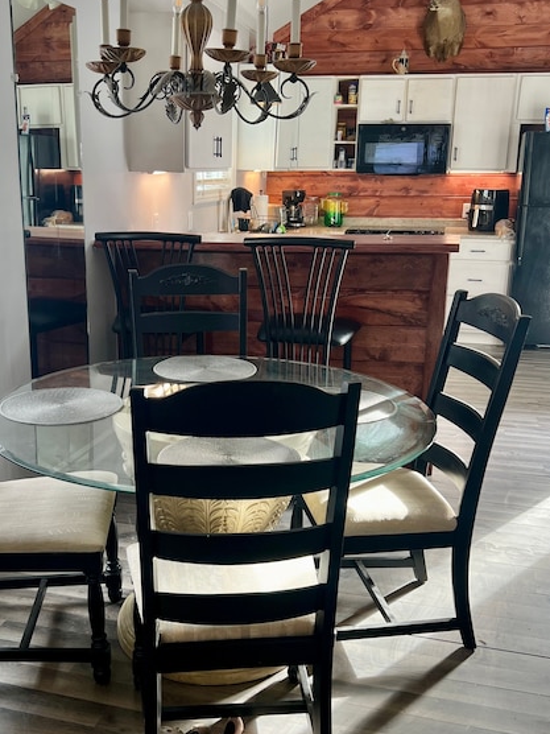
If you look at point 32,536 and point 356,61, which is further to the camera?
point 356,61

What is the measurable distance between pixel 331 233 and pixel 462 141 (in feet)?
4.34

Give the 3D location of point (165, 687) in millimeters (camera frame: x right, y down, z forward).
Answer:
(-306, 894, 2159)

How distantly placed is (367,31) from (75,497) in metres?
5.88

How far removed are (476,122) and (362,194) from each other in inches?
45.2

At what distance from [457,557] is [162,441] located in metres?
0.94

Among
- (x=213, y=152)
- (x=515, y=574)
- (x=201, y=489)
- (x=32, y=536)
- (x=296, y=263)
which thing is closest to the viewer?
(x=201, y=489)

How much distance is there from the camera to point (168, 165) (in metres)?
4.33

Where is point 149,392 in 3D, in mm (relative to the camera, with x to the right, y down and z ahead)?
(-396, 81, 2448)

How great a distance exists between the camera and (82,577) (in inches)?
97.5

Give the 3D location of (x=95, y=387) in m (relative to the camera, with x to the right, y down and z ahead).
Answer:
(-0.58, 0.07, 2.50)

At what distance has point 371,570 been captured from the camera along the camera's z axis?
287cm

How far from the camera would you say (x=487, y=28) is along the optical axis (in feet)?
22.0

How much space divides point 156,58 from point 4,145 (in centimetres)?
155

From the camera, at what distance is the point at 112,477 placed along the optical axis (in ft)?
6.11

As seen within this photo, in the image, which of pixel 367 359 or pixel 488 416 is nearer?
pixel 488 416

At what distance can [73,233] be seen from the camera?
11.7ft

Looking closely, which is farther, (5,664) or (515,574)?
(515,574)

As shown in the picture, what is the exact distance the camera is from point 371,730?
2039 millimetres

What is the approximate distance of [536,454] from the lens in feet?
13.3

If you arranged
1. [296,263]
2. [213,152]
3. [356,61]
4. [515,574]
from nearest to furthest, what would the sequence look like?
[515,574], [296,263], [213,152], [356,61]

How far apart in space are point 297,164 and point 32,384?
16.4 feet

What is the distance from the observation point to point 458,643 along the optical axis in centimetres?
243
